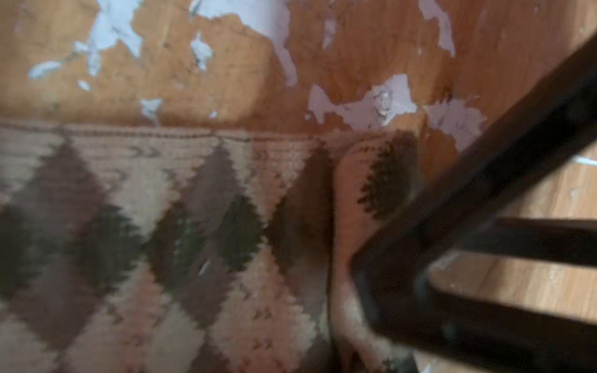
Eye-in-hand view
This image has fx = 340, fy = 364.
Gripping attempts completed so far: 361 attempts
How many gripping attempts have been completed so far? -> A total of 361 gripping attempts have been completed so far.
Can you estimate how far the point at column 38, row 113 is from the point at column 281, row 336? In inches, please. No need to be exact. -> 3
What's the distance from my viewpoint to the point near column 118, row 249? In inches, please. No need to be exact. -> 3
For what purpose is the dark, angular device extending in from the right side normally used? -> Gripping and picking up objects
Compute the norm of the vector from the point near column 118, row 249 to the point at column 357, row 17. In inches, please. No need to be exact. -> 3
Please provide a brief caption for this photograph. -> Diamond-patterned textile on a worn surface
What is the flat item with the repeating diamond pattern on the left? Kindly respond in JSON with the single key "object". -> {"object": "patterned woven textile"}
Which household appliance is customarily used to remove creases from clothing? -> An iron
